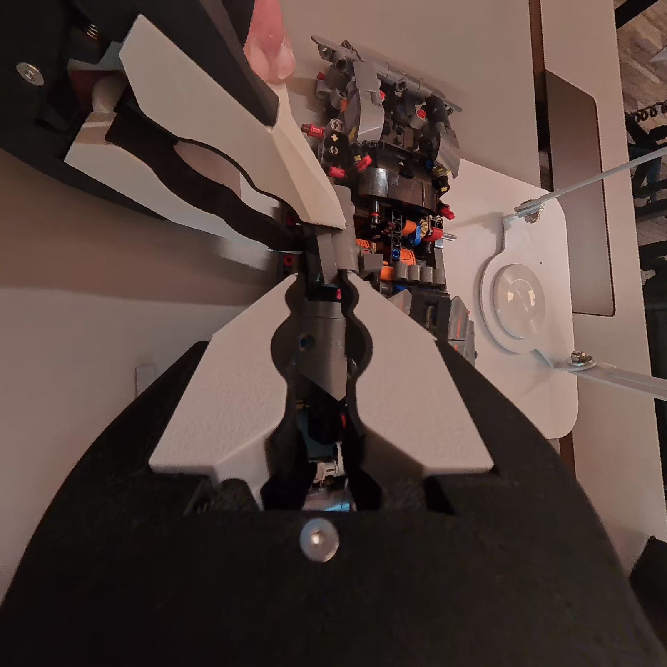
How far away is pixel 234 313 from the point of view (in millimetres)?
185

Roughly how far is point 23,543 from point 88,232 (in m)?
0.14

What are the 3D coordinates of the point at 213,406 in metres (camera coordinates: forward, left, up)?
(0.076, 0.027, -0.016)

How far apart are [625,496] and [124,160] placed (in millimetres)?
487

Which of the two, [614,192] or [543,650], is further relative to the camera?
[614,192]

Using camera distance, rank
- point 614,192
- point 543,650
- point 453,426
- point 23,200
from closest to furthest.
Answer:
point 543,650 < point 453,426 < point 23,200 < point 614,192

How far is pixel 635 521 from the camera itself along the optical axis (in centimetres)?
35.8

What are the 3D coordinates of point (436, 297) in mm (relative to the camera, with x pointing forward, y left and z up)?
(165, -50, 19)

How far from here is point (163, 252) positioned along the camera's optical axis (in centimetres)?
16.9

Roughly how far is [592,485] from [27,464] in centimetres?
42.0

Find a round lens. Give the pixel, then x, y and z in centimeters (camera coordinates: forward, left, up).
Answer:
(518, 297), at (27.8, -15.1, 3.2)

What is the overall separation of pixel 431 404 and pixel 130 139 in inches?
5.06

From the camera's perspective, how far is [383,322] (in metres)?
0.10

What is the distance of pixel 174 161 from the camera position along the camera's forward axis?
12.5 centimetres

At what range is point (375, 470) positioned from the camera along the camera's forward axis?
76 millimetres

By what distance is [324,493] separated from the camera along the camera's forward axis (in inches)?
6.59

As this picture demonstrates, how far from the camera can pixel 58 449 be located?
14.8 centimetres

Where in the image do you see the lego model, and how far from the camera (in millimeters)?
[394,185], 185 millimeters

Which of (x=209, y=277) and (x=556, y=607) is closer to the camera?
(x=556, y=607)
